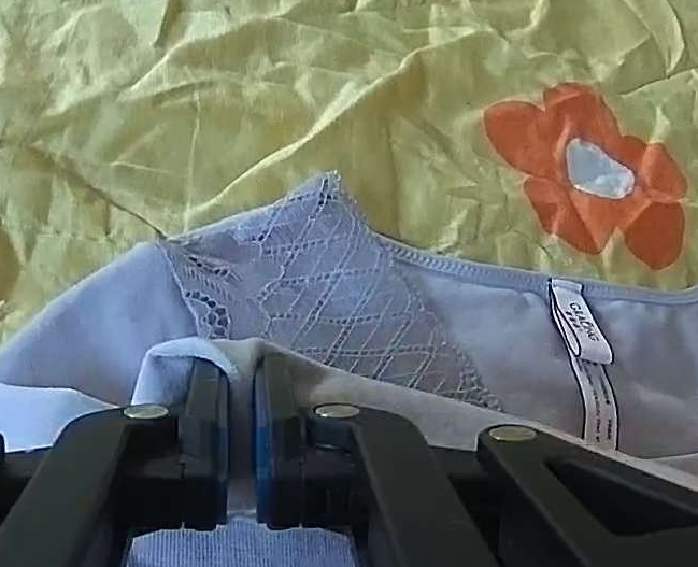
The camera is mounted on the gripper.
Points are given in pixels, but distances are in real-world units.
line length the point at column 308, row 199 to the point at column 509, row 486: 16 cm.
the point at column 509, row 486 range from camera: 9 cm.
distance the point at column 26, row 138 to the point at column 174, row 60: 7 cm.
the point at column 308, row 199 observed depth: 24 cm.
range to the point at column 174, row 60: 28 cm.
